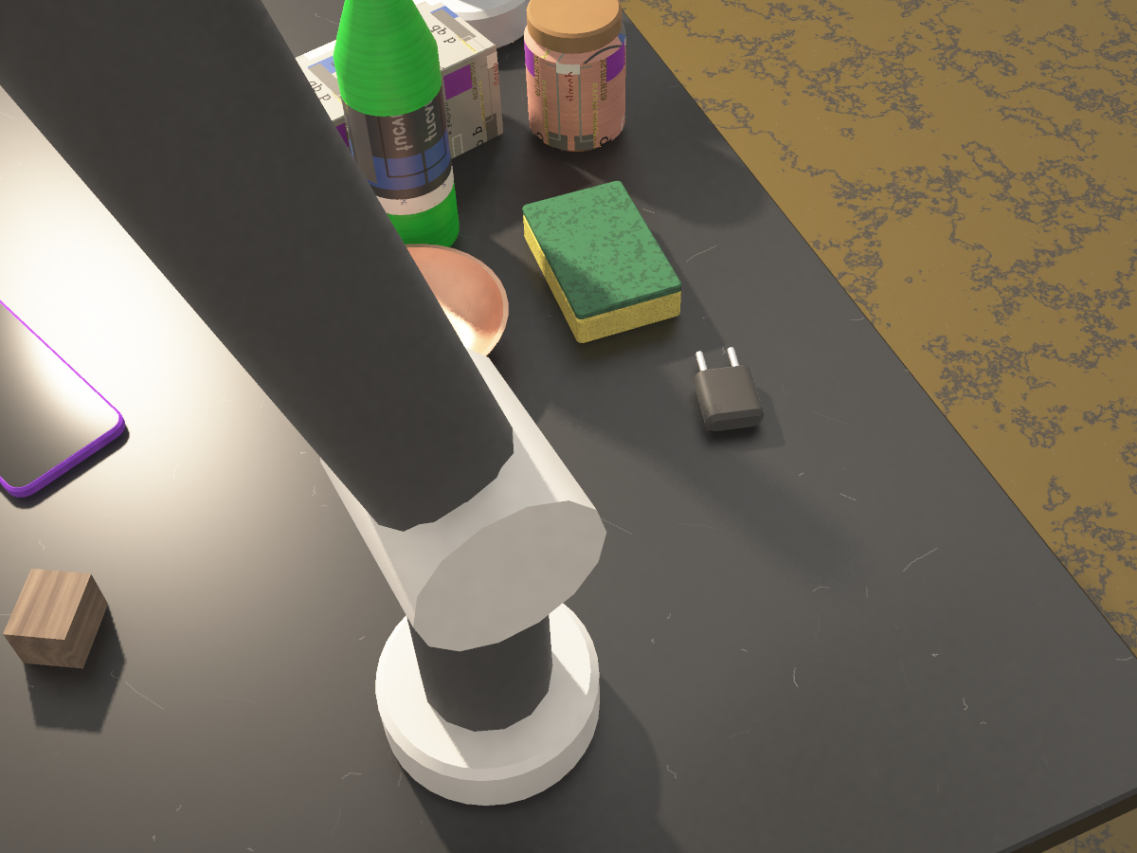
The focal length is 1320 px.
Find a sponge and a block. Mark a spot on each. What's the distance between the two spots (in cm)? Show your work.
Sponge: pixel (601, 262), depth ≈ 80.2 cm
Block: pixel (56, 618), depth ≈ 65.2 cm
Gap across the image ≈ 33.5 cm
Depth gap = 80.2 - 65.2 = 15.0 cm
Total distance = √(gap across the image² + depth gap²) = √(33.5² + 15.0²) = 36.7 cm
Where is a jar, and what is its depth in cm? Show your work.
Location: (575, 72)
Opposite edges: (526, 75), (624, 75)
Size in the image = 624 - 526 = 98 px
Real size ≈ 6.5 cm
Depth = focal length × real size / size in the image = 1320 × 6.5 / 98 = 87.6 cm
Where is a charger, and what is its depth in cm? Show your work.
Location: (728, 395)
Opposite edges: (697, 396), (753, 381)
Size in the image = √((753 - 697)² + (396 - 381)²) = 58 px
Real size ≈ 3.3 cm
Depth = focal length × real size / size in the image = 1320 × 3.3 / 58 = 75.1 cm
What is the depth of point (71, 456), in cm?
74.3
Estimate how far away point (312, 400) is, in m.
0.396
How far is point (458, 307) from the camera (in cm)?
81.0
